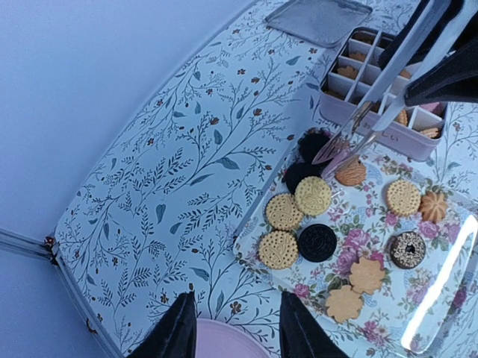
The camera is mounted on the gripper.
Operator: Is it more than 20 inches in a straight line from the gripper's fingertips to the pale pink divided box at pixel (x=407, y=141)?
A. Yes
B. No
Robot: B
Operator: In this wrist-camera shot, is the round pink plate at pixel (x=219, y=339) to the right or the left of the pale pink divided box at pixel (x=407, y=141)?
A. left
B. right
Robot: A
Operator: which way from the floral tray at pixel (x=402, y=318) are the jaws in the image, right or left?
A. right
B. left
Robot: B
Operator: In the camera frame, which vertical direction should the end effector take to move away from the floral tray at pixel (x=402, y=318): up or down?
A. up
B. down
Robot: A
